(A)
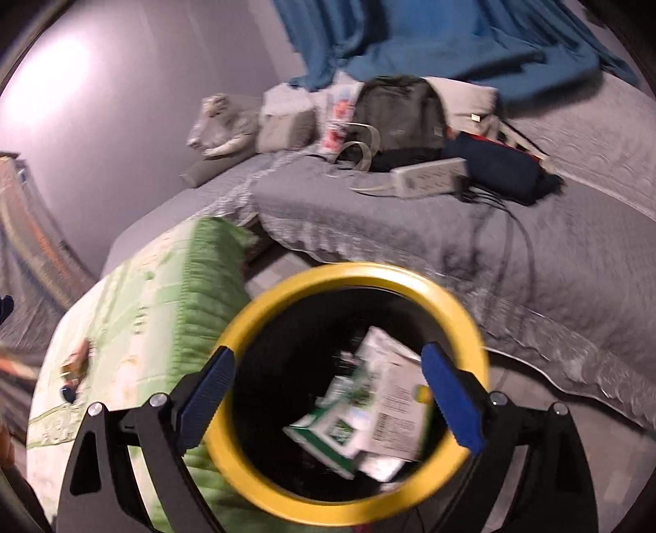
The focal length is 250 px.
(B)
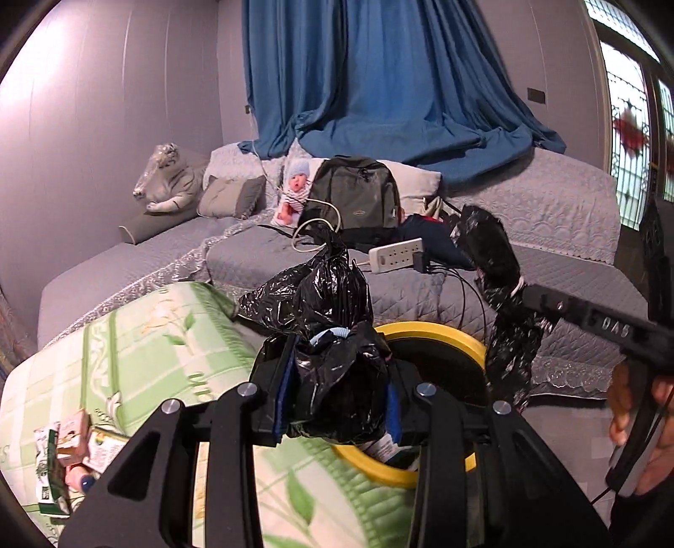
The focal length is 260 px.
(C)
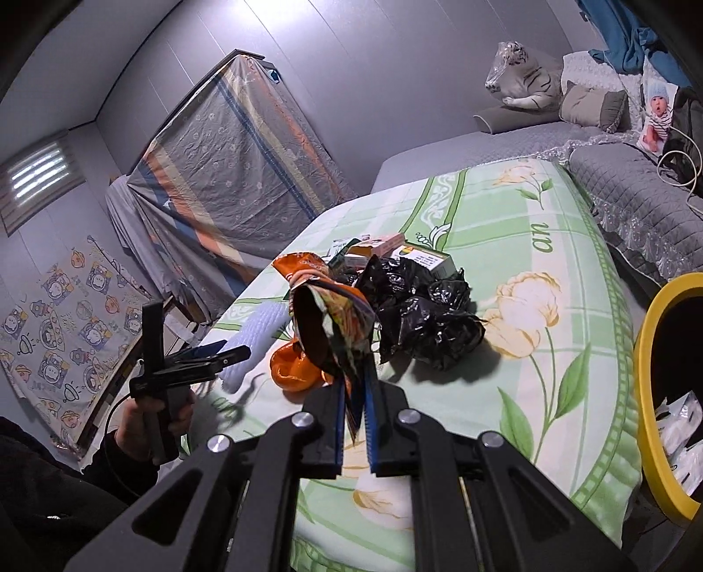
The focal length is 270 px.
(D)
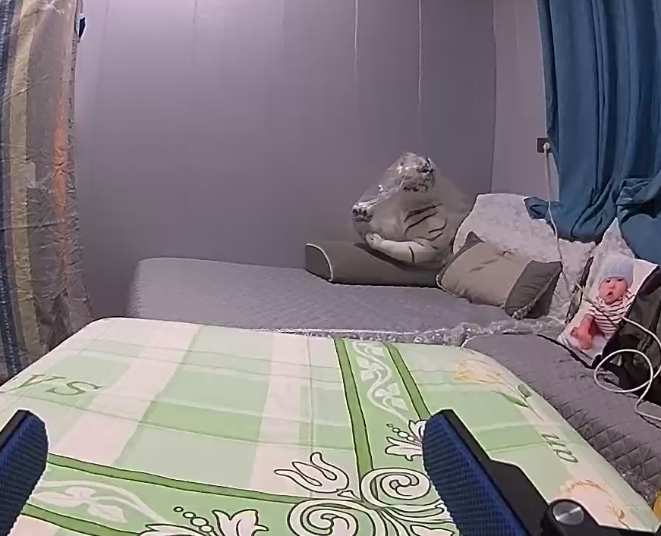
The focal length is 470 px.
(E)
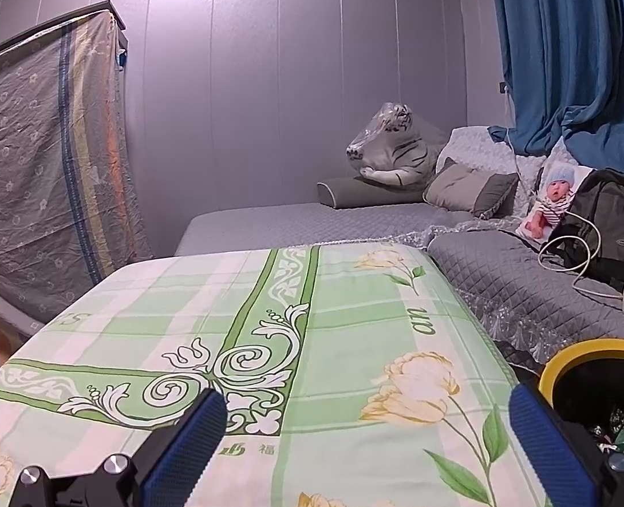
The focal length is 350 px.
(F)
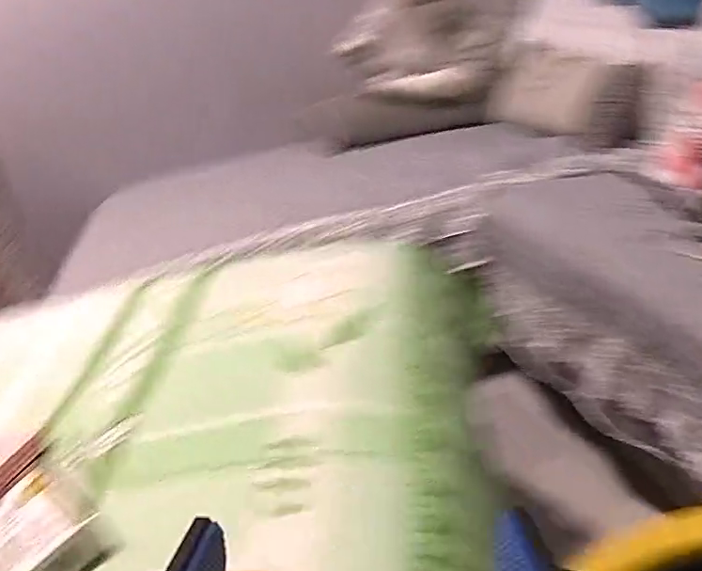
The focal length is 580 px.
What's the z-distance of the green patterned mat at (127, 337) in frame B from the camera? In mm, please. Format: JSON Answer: {"estimate_mm": 359}
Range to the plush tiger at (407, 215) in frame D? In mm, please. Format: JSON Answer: {"estimate_mm": 2156}
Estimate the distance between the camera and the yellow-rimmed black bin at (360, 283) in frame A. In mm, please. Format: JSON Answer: {"estimate_mm": 289}
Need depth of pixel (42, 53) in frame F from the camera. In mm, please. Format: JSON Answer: {"estimate_mm": 1635}
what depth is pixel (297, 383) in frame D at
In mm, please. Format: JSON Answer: {"estimate_mm": 590}
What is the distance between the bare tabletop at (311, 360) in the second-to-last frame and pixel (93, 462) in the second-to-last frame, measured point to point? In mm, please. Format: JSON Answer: {"estimate_mm": 245}
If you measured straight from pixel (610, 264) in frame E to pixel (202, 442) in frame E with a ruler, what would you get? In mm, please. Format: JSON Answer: {"estimate_mm": 1094}
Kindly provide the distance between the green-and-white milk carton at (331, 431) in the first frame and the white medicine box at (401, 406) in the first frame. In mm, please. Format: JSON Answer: {"estimate_mm": 78}
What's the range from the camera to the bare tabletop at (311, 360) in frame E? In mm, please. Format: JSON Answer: {"estimate_mm": 355}
